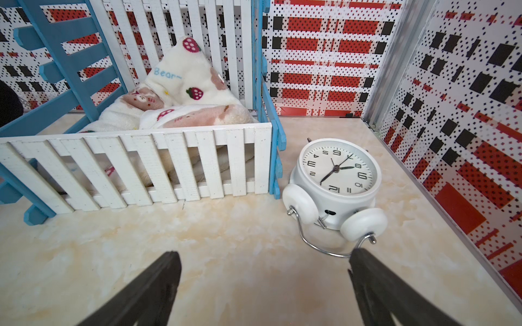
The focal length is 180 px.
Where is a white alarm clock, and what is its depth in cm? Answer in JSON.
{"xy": [330, 191], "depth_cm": 20.4}
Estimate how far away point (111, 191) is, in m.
0.223
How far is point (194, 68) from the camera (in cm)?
36.2
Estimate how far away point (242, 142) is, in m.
0.205
